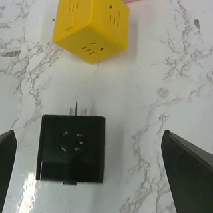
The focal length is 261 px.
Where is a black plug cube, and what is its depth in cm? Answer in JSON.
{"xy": [71, 148], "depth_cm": 22.7}
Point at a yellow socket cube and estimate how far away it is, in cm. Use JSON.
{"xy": [91, 20], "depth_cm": 24.4}
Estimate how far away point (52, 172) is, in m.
0.222
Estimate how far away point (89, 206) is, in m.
0.266
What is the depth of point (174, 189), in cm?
12.9
